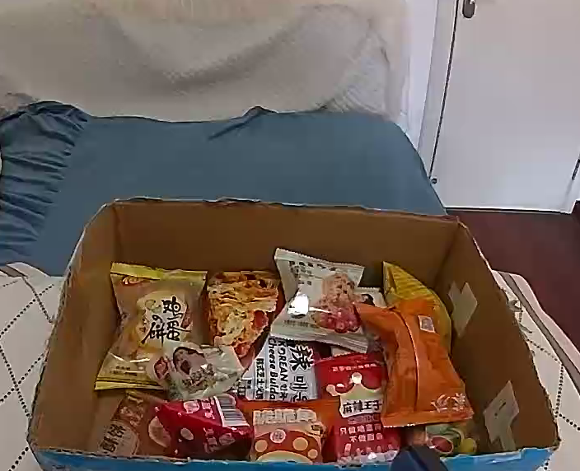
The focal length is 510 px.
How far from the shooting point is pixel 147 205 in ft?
1.423

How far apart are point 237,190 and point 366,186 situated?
1.112 feet

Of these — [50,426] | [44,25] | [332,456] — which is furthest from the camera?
[44,25]

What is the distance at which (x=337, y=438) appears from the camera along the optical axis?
367mm

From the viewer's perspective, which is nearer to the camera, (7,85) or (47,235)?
(47,235)

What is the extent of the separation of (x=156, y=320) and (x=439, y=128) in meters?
1.720

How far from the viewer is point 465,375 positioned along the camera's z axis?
432 mm

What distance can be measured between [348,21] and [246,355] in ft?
4.568

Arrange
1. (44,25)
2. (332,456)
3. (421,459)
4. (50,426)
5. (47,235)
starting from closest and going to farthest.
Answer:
(421,459), (50,426), (332,456), (47,235), (44,25)

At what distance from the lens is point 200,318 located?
1.445 ft

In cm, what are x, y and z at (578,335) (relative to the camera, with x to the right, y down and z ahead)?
(106.6, 31.4, 160.7)

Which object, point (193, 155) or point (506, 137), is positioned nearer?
point (193, 155)

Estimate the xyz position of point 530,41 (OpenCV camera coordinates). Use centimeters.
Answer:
(94.6, -74.9, 169.7)

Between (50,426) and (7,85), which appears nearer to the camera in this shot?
(50,426)

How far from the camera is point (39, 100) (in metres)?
1.536

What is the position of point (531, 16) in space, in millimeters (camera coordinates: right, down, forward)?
(941, -831, 1635)

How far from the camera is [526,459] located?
27.6cm

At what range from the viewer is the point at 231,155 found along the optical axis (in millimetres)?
1433

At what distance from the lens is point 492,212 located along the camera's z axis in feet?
7.008

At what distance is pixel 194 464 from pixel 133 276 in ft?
0.755

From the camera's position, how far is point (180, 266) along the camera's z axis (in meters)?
0.471

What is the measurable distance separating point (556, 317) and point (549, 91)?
882mm

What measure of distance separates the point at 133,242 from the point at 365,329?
22.2cm
